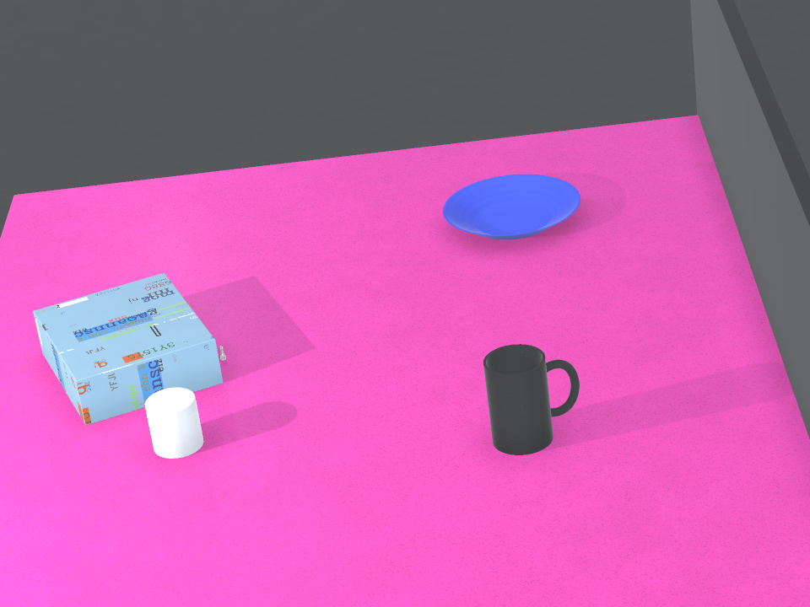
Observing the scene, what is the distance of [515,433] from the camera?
7.914 ft

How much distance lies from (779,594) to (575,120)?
323.8 centimetres

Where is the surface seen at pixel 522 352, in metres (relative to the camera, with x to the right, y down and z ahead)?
(0.130, 0.054, 2.435)

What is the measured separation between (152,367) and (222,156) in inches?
110.69

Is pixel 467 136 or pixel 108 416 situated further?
pixel 467 136

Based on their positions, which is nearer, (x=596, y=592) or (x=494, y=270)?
(x=596, y=592)

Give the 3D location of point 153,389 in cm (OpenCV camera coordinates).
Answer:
(-29.6, 10.1, 260.8)

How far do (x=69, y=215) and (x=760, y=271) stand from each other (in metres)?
1.017

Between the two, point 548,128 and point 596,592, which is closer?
point 596,592

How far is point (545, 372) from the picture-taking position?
7.879ft

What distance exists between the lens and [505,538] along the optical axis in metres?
2.288

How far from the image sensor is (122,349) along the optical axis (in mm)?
2617

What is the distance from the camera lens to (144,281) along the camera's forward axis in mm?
2768

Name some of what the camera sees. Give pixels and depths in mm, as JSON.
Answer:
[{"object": "cylinder", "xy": [174, 422], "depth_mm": 2481}, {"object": "box", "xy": [126, 346], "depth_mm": 2621}]

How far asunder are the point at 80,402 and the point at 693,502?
73.8 cm

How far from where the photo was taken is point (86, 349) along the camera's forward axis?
2.628m

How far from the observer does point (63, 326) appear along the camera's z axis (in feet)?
8.812

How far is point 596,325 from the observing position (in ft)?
8.718
